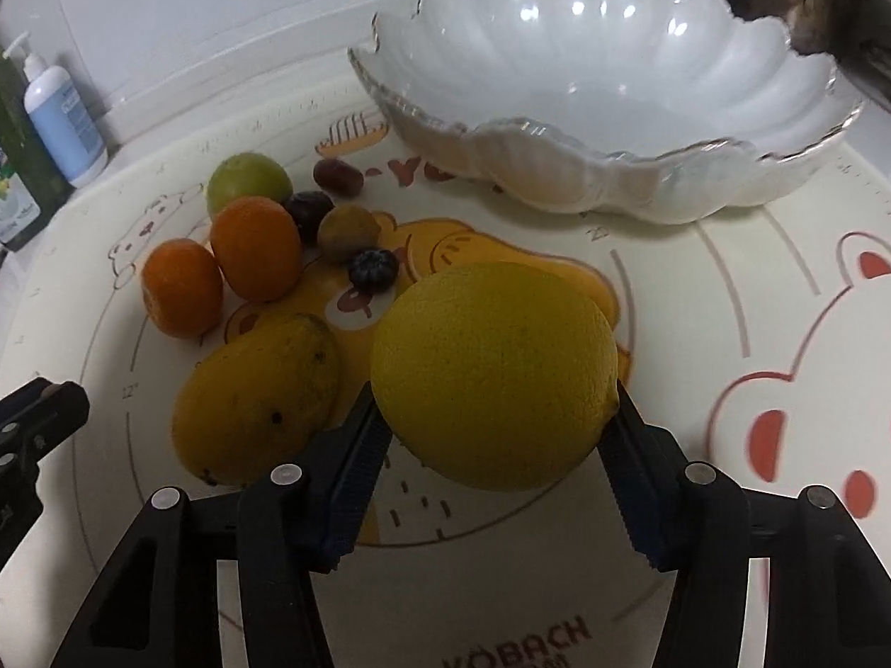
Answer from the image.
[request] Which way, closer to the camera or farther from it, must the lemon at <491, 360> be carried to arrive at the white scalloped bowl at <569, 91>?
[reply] farther
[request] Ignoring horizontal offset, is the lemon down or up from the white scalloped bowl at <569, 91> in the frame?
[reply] down
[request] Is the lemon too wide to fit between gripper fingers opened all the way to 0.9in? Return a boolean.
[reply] true
